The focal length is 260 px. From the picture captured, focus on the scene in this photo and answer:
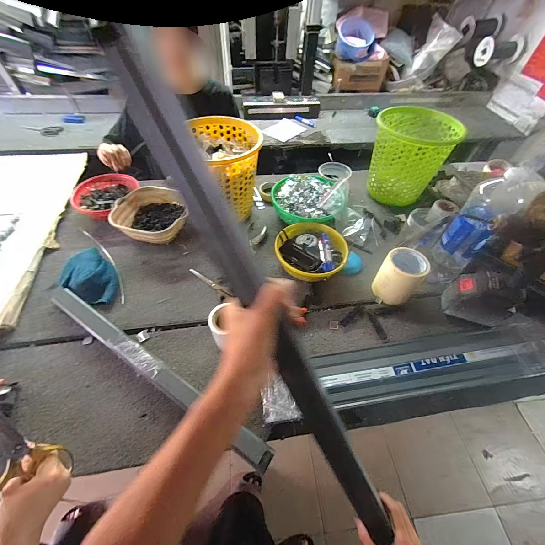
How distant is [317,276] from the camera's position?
666mm

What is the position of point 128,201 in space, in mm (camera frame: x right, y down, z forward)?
(-445, -219, 811)

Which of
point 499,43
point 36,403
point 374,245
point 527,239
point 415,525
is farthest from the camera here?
point 499,43

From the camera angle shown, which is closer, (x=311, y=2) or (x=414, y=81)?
(x=311, y=2)

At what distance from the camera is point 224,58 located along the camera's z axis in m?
1.379

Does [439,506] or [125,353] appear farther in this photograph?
[439,506]

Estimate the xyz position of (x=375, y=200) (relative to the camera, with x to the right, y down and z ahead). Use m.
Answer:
(0.363, -0.253, 0.925)

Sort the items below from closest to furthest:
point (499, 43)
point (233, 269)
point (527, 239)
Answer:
point (233, 269), point (527, 239), point (499, 43)

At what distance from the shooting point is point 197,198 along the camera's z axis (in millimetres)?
247

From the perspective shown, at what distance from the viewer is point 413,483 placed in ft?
4.152

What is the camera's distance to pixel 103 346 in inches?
23.41

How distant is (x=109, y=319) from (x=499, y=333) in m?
0.912

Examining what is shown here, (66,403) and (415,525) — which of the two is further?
(415,525)

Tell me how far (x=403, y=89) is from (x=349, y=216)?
4.105ft

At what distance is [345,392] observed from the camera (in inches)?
20.65

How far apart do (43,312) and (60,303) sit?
3.8 centimetres

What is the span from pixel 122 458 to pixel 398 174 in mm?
982

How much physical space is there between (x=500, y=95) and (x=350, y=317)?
1745mm

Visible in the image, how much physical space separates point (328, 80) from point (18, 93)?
1.745 m

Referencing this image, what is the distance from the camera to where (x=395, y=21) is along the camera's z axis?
1.425 meters

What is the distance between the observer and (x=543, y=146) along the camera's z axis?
882mm

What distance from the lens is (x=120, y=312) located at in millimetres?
648

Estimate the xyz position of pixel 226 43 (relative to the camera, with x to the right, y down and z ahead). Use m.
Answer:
(-0.233, -1.163, 1.335)
